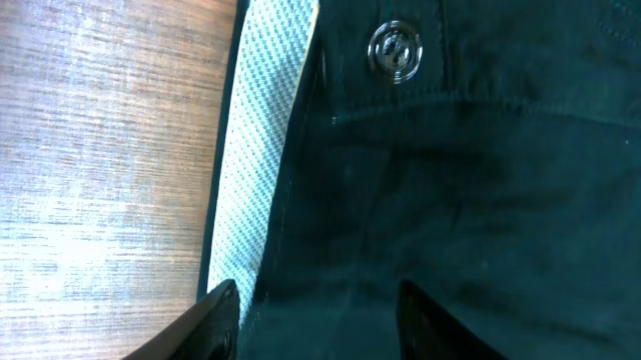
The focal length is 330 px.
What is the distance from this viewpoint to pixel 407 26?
97mm

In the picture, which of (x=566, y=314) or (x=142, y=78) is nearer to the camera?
(x=142, y=78)

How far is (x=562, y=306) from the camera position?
0.555 ft

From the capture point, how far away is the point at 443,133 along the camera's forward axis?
0.12m

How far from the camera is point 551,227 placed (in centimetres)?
14.8

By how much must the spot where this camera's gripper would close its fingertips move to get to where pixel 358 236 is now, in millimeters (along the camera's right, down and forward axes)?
(15, -13, 26)

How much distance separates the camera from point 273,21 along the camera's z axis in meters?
0.09

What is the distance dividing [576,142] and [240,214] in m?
0.14

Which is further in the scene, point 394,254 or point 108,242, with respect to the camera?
point 394,254

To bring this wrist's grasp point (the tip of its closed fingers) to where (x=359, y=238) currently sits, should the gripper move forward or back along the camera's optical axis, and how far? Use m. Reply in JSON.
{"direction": "forward", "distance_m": 0.027}

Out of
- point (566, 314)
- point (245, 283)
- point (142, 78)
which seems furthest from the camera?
point (566, 314)

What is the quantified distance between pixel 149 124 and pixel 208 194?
2.6 centimetres

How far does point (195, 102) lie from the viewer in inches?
3.58

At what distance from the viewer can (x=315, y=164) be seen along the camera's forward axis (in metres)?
0.11

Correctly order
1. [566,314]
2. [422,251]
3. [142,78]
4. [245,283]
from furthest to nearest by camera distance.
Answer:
1. [566,314]
2. [422,251]
3. [245,283]
4. [142,78]

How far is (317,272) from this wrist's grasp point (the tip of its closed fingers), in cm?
2.7

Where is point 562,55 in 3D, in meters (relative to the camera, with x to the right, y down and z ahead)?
(0.088, -0.046, 0.118)

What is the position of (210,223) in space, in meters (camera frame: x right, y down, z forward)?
(-0.035, 0.013, 0.102)

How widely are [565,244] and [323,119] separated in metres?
0.14

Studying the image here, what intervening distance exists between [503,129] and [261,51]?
0.306 ft

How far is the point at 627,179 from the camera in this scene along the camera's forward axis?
0.15 m

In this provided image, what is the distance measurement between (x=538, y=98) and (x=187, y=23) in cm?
12.3

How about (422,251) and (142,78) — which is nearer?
(142,78)

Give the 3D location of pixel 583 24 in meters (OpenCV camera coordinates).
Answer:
(0.093, -0.056, 0.115)

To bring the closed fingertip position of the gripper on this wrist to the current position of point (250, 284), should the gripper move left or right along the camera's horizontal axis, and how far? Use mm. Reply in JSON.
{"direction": "left", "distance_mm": 24}

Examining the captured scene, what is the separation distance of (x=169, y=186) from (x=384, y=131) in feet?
0.23

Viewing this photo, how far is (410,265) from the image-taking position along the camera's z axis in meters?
0.13
